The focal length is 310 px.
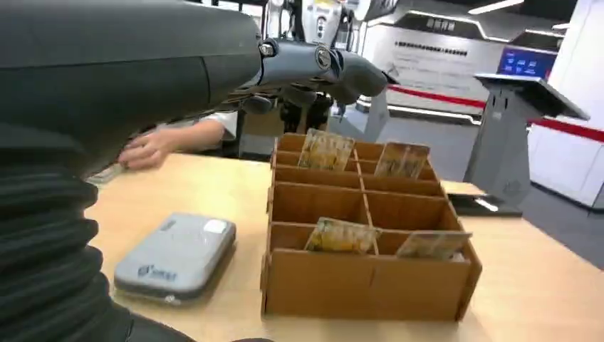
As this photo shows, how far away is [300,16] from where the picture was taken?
170.0cm

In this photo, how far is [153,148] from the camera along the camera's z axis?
1.784 feet

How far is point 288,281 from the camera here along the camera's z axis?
26.9 cm

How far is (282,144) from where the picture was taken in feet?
1.205

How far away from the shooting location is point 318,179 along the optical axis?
33.9 cm
